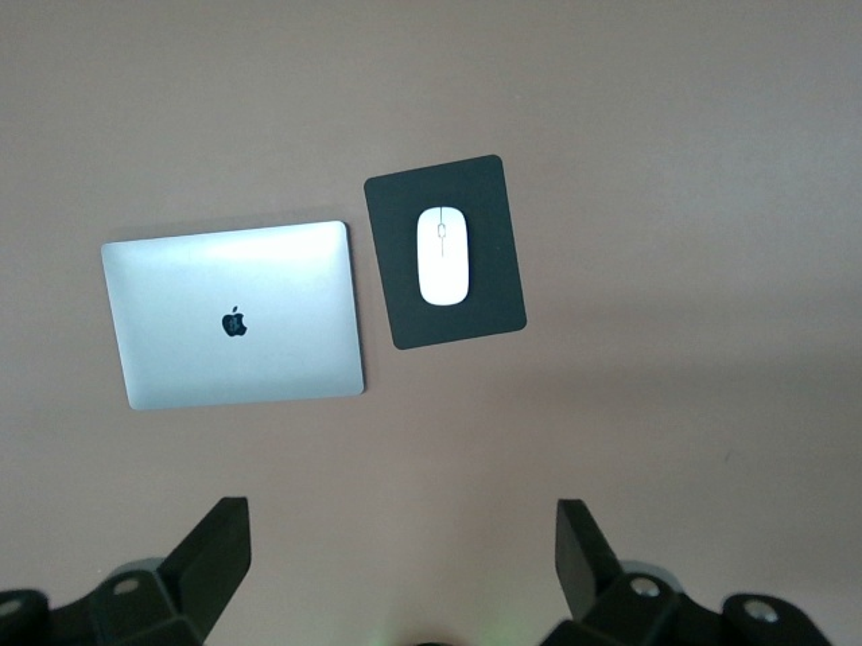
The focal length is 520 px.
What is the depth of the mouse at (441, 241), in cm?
60.4
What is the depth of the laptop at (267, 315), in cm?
66.1
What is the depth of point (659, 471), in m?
0.654
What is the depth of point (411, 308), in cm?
63.5
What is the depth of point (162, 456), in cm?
67.5
